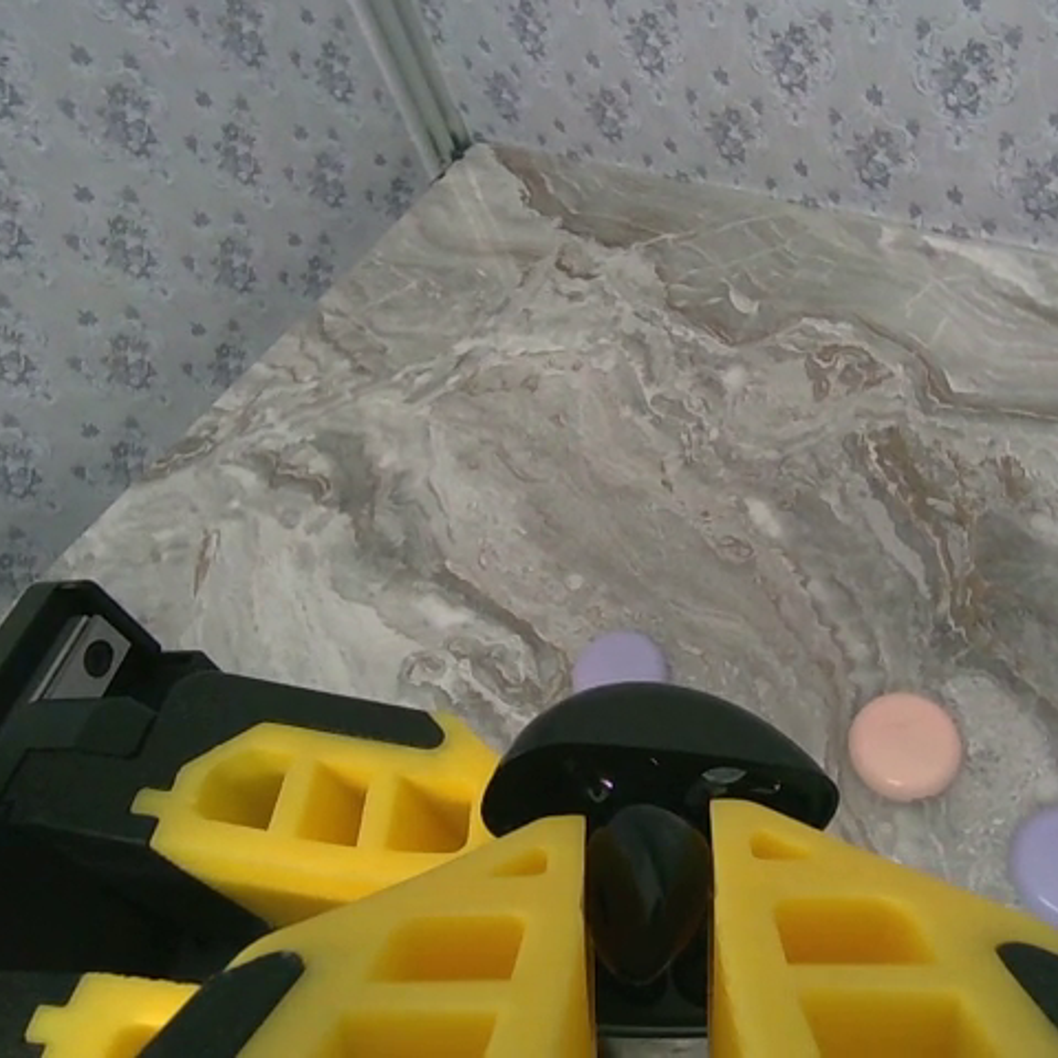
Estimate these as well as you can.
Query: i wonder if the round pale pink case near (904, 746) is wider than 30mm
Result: Yes
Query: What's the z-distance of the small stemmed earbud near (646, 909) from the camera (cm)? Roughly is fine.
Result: Around 8cm
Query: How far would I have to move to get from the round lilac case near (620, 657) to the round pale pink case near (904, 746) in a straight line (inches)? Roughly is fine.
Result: Around 6in
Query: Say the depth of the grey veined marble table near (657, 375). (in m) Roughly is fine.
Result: Around 0.57m
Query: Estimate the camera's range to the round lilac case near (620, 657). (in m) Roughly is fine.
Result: Around 0.44m
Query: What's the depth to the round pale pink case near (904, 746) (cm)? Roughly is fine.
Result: Around 39cm
